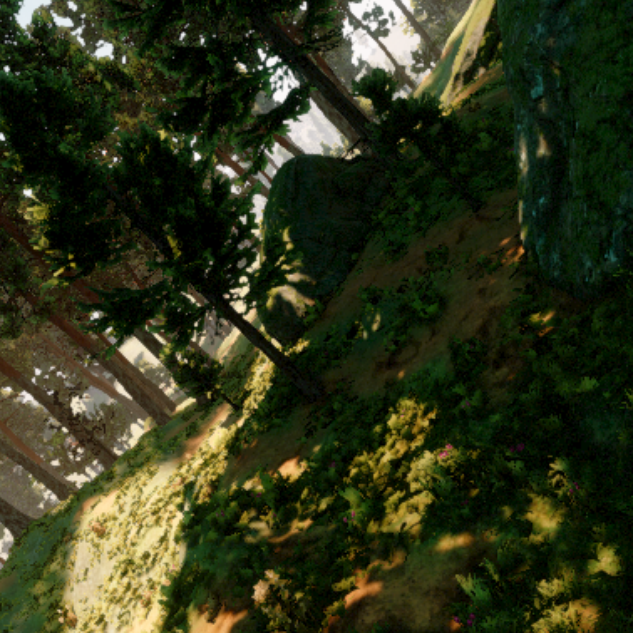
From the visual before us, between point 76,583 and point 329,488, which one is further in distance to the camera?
point 76,583

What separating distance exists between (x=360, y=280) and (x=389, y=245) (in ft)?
3.77

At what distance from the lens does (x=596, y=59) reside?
6.90 m

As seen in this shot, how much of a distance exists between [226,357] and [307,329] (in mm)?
36160

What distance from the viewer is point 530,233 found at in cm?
886

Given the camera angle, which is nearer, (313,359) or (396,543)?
(396,543)

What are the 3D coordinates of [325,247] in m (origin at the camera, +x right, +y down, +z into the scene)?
(0.20, -1.97, 15.23)

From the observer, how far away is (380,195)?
16.4 metres

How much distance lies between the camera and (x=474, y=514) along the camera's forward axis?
5829 mm

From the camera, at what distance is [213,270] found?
927 cm

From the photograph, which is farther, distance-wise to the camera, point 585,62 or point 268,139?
point 268,139

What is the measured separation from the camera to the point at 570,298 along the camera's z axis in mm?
7424

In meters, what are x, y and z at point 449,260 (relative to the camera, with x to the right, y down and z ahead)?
(2.63, -1.14, 11.12)

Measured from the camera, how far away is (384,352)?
10.9 metres

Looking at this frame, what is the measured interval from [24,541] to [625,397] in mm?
27055

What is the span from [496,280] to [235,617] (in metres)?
6.60

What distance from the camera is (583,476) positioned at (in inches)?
202

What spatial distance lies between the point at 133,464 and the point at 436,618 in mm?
22358

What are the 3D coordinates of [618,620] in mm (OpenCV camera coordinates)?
(2029, 2065, 3918)

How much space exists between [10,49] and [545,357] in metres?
23.8

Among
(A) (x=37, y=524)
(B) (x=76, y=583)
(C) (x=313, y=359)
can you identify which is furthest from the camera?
(A) (x=37, y=524)

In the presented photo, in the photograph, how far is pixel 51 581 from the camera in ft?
68.5

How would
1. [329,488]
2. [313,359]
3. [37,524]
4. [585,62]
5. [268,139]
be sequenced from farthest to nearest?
1. [37,524]
2. [268,139]
3. [313,359]
4. [329,488]
5. [585,62]
